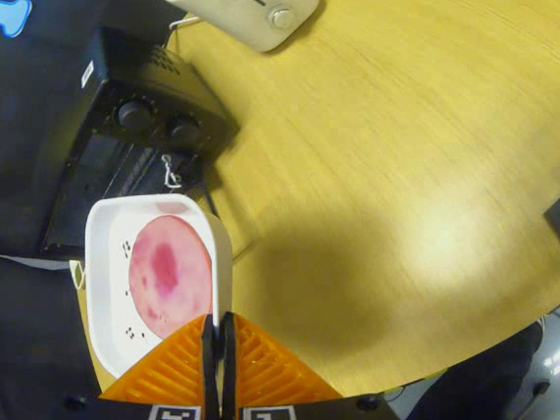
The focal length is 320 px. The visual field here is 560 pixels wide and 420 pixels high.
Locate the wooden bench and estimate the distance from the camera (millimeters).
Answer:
(426, 153), 250 millimeters

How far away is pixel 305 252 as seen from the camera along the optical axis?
307mm

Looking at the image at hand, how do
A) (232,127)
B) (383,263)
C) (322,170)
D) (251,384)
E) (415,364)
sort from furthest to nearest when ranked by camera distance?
(232,127), (322,170), (383,263), (415,364), (251,384)

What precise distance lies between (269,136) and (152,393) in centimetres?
35.6

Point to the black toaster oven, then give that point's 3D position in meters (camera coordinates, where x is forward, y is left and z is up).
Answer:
(141,133), at (0.310, 0.149, 0.094)

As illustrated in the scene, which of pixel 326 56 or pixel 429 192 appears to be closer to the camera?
pixel 429 192

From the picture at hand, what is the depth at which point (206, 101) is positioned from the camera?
1.179 feet

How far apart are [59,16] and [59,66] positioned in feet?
0.48

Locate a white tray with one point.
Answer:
(106, 271)

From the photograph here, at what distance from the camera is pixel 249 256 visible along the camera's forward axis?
1.166ft

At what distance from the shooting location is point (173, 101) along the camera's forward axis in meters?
0.30

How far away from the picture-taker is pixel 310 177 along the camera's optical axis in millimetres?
332

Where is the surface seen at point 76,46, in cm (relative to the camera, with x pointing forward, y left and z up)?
(51.6, 45.2, 43.0)

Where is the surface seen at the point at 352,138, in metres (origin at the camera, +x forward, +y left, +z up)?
(0.308, -0.075, 0.081)

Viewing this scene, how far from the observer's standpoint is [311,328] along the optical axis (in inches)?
10.75

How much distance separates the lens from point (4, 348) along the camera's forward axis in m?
0.55

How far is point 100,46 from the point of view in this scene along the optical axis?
0.29m

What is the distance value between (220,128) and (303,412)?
1.150ft

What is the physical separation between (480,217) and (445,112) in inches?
4.38

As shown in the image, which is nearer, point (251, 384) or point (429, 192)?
point (251, 384)
